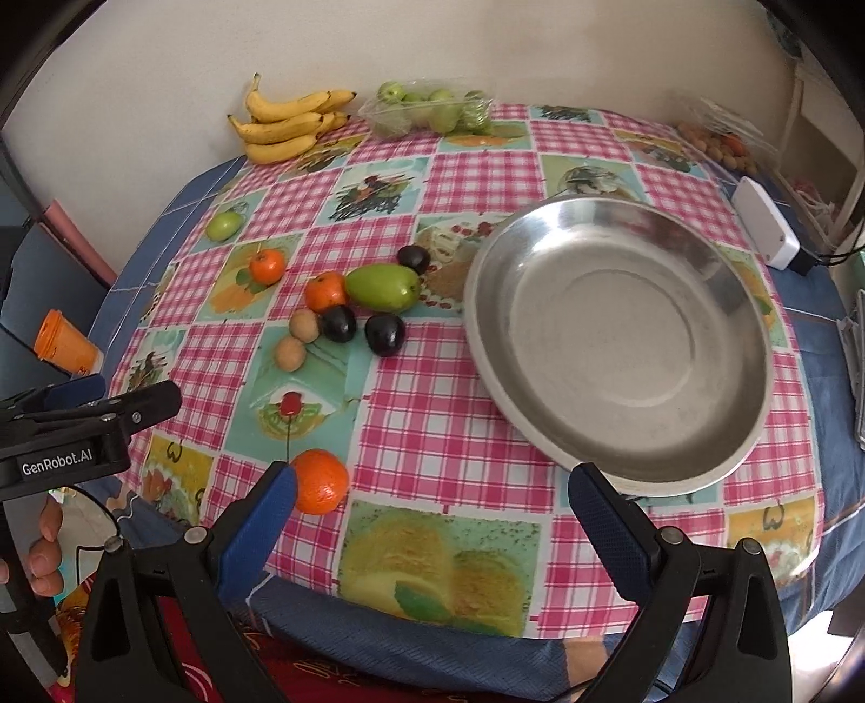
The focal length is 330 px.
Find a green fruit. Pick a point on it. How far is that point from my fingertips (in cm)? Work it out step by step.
Where the fingertips would meet: pixel (433, 463), depth ≈ 12.9 cm
Green fruit: pixel (377, 286), depth ≈ 22.1 cm
Forward = object depth - fingertip depth = 22.1 - 12.9 = 9.2 cm
Right of the fingertips ≈ -3.8 cm
Down from the fingertips ≈ -9.5 cm
Straight-line distance = √(forward² + right² + down²) = √(9.2² + (-3.8)² + (-9.5)²) = 13.8 cm
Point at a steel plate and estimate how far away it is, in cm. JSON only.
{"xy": [617, 338], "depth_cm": 20.1}
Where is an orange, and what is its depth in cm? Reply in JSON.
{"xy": [323, 477], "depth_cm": 16.5}
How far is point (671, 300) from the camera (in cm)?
20.4
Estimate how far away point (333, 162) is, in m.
0.376
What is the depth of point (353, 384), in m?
0.223
